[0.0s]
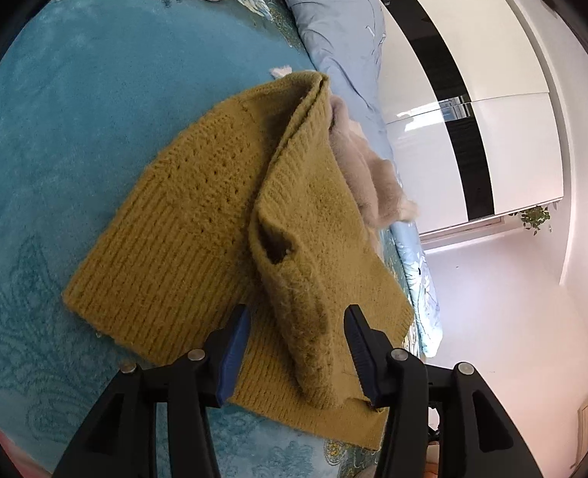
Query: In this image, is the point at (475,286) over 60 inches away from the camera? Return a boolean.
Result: True
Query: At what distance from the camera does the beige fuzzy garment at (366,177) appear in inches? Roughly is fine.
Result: 12
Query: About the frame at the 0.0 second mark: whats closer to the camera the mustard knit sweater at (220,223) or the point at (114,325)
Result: point at (114,325)
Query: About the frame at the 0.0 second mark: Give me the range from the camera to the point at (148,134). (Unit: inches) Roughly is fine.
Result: 4
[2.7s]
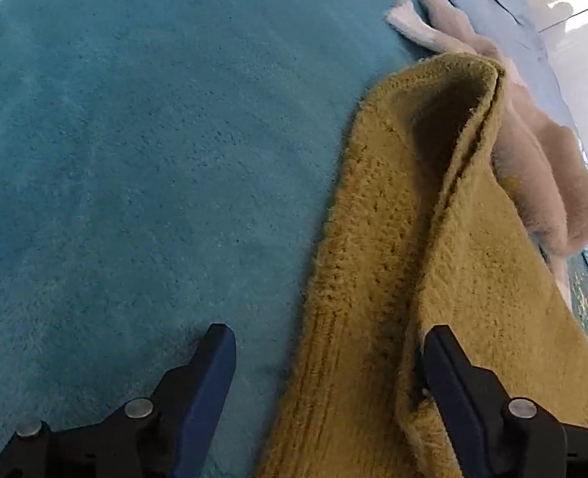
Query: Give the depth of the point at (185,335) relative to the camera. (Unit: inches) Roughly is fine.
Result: 5
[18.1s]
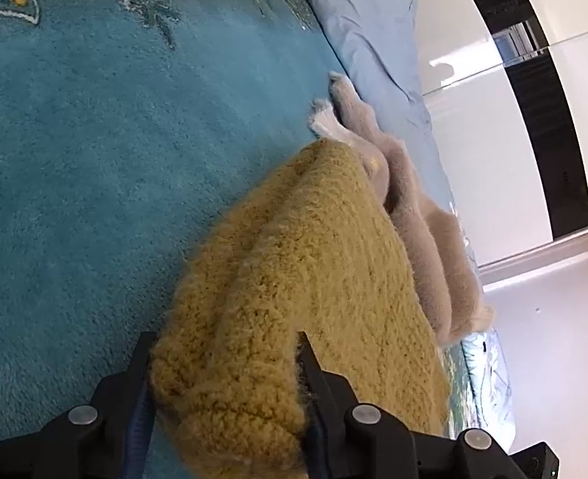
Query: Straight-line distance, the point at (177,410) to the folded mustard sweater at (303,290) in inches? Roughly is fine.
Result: 2
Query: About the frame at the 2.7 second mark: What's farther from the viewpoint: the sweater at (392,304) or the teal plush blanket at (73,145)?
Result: sweater
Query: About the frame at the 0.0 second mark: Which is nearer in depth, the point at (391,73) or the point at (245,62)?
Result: point at (245,62)
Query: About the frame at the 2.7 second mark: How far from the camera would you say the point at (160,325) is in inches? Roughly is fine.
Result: 4
